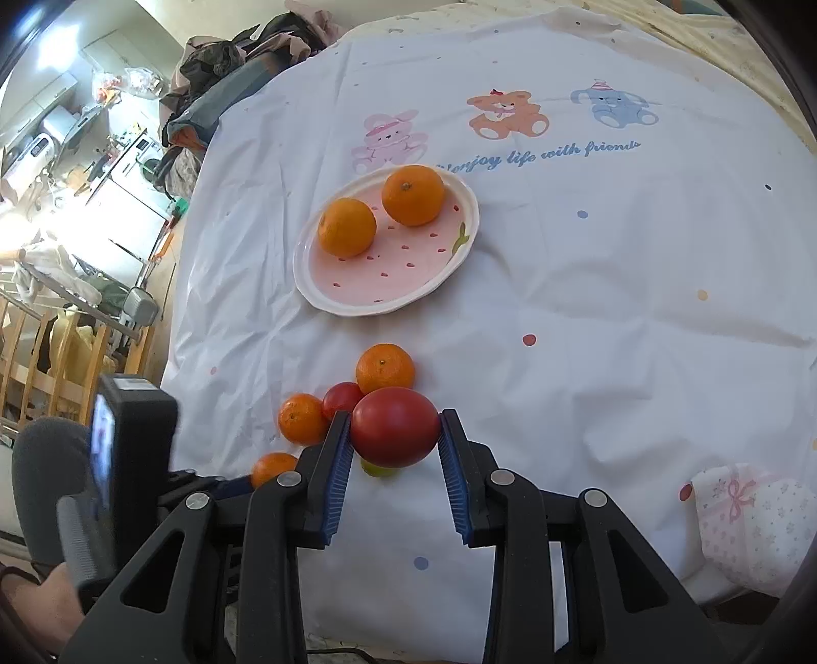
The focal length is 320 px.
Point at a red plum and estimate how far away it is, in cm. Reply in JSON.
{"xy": [394, 427], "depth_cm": 10.2}
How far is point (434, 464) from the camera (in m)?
0.20
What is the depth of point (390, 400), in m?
0.11
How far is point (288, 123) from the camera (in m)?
0.49
